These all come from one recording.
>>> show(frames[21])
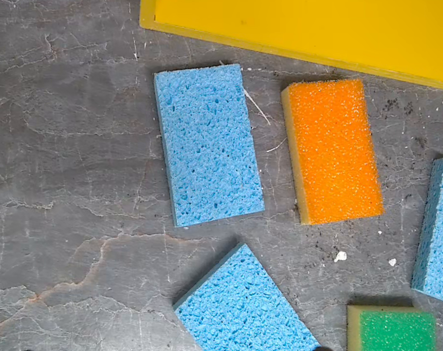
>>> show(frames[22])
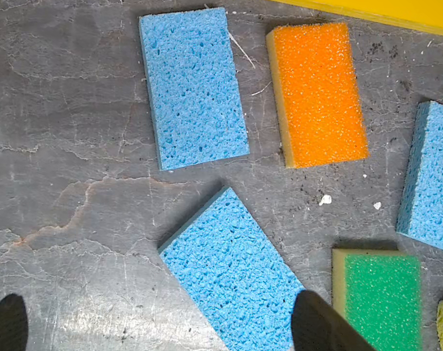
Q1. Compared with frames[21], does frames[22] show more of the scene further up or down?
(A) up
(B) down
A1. B

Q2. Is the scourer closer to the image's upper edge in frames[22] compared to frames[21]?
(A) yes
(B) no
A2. A

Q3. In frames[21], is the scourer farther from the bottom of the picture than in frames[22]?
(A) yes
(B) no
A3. B

